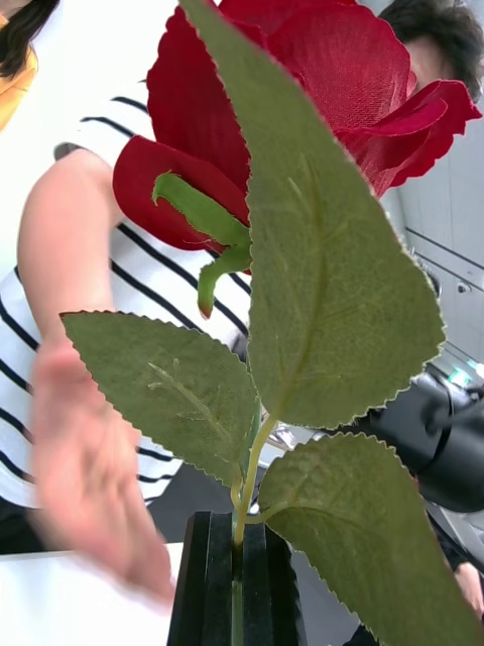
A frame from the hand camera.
Find the depth of the spot at (127, 278). No need to be exact.
55 cm

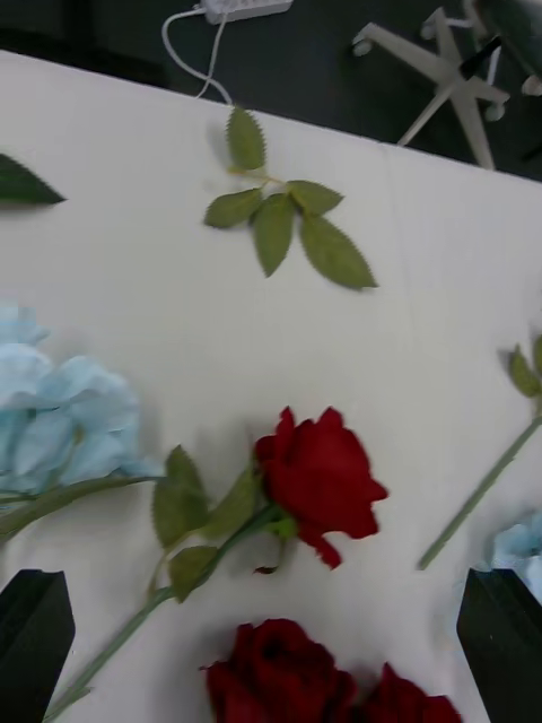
Find the depth of the spot at (335, 688). No need to be exact.
25 cm

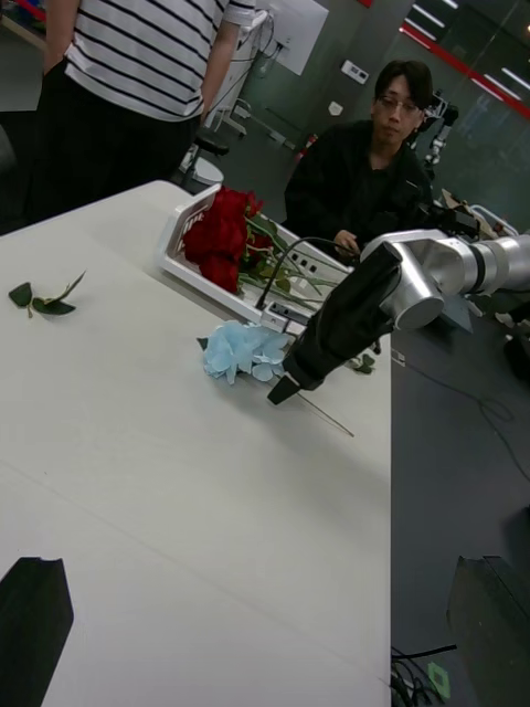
Find the depth of the spot at (67, 375). No need to be exact.
54 cm

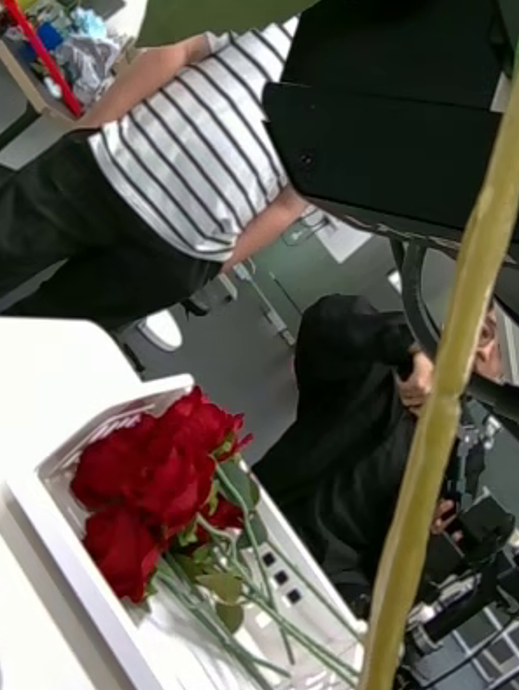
Find the depth of the spot at (507, 591). No need to be exact.
100 cm

